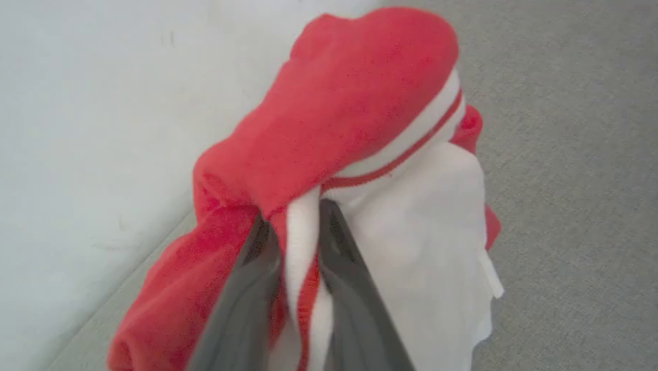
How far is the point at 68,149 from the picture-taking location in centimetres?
33.5

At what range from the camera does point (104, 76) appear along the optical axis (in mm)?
308

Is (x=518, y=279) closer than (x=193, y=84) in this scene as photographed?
Yes

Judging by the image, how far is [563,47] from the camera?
382mm

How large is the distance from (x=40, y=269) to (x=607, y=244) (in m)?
0.595

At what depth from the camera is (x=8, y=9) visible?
0.742 feet

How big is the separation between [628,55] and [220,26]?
42.1cm

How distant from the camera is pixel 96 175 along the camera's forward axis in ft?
1.247

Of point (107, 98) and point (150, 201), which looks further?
point (150, 201)

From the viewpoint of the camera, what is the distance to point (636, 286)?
0.931 feet

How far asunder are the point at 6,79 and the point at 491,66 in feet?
1.496

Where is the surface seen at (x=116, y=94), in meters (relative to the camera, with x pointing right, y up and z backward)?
(-0.205, 0.087, -0.327)

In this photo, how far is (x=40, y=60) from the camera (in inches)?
10.38

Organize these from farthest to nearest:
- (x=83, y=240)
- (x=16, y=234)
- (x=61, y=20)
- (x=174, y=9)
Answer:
(x=83, y=240) → (x=16, y=234) → (x=174, y=9) → (x=61, y=20)

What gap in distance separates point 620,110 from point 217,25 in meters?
0.401

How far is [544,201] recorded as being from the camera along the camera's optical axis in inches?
12.51

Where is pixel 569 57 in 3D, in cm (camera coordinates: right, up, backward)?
(25.5, 13.6, -37.4)
